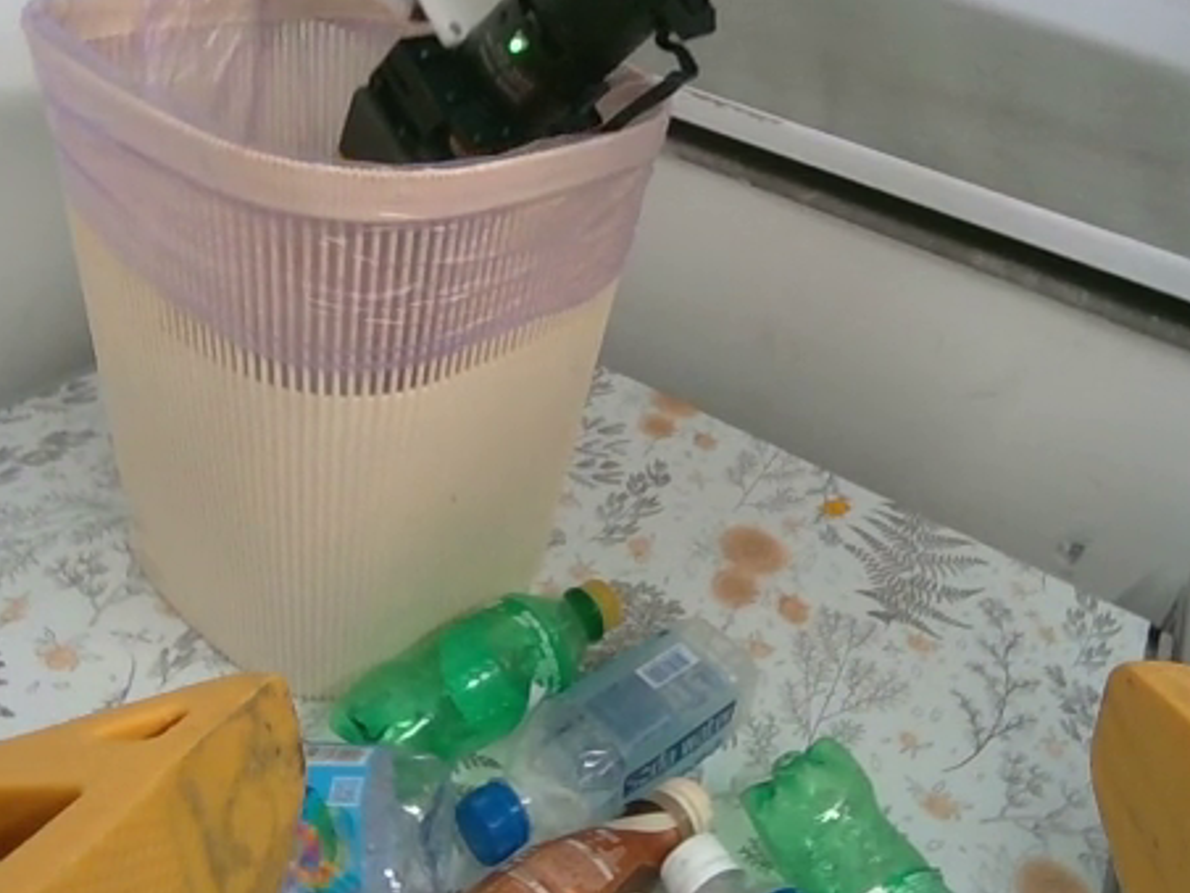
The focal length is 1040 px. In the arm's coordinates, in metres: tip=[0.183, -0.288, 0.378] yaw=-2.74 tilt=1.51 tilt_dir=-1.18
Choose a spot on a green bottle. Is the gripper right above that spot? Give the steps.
Green bottle: at (462, 688)
Going straight down, the gripper lands: below the picture
Offset right in the picture ≈ -0.055 m
Offset up in the picture ≈ 0.281 m
Picture right, in the arm's axes = (cos(yaw), sin(yaw)) = (cos(-2.74), sin(-2.74)) = (-0.920, -0.391)
Picture up, in the arm's axes = (-sin(yaw), cos(yaw)) = (0.391, -0.920)
Move = offset right × picture right + offset up × picture up = -0.055 × (-0.920, -0.391) + 0.281 × (0.391, -0.920) = (0.160, -0.237) m
Goal = tip + move = (0.183, -0.288) + (0.160, -0.237) = (0.343, -0.525) m
Distance to move = √(0.160² + (-0.237)²) = 0.286 m
Lined up (within 0.02 m)? 0.286 ≥ 0.02, so no
